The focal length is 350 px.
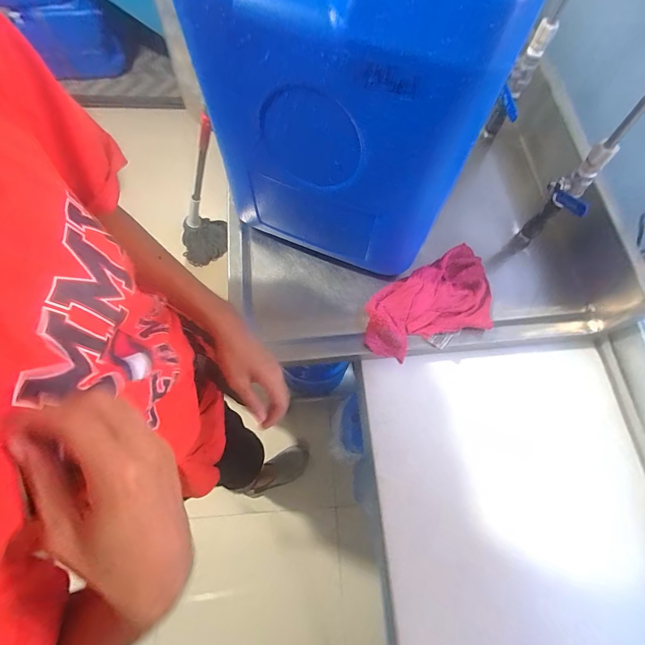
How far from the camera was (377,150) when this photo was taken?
36.6cm

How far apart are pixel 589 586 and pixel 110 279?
75.7cm

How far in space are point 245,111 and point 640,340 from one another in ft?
2.19

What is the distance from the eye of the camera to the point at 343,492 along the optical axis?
4.112ft

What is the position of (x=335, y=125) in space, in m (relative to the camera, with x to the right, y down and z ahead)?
(0.014, -0.200, 0.356)

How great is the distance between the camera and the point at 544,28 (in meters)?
0.54

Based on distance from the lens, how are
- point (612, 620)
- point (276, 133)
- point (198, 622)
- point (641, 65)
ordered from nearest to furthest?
point (276, 133) < point (612, 620) < point (641, 65) < point (198, 622)

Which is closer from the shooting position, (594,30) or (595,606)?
(595,606)

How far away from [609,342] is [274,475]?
1.09m

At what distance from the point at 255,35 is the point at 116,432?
348 mm

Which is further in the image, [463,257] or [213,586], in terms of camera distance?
[213,586]

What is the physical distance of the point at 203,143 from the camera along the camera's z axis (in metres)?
1.11

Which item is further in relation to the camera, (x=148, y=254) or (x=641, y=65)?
(x=641, y=65)

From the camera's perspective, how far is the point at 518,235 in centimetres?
65.7

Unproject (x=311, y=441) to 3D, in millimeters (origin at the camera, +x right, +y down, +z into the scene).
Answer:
(-41, 438, 1289)

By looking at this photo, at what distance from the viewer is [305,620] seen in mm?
1229

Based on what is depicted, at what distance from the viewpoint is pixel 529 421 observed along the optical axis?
2.081 ft

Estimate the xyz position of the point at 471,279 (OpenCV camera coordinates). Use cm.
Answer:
(25.4, -7.4, 59.8)

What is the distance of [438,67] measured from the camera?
28.8 cm

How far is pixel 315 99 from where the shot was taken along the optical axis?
340 mm

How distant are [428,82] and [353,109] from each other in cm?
7.1

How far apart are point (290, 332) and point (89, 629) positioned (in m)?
0.39

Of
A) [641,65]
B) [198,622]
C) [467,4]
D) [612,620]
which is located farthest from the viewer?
[198,622]
